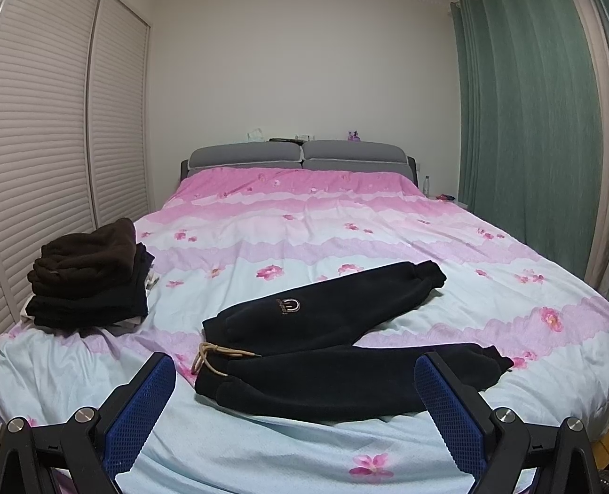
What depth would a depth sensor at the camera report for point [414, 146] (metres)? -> 2.52
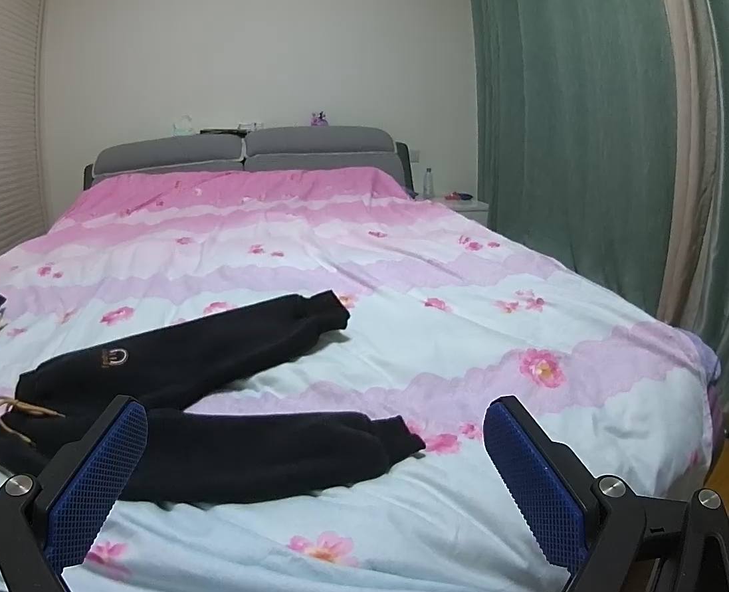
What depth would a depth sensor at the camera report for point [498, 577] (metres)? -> 0.30
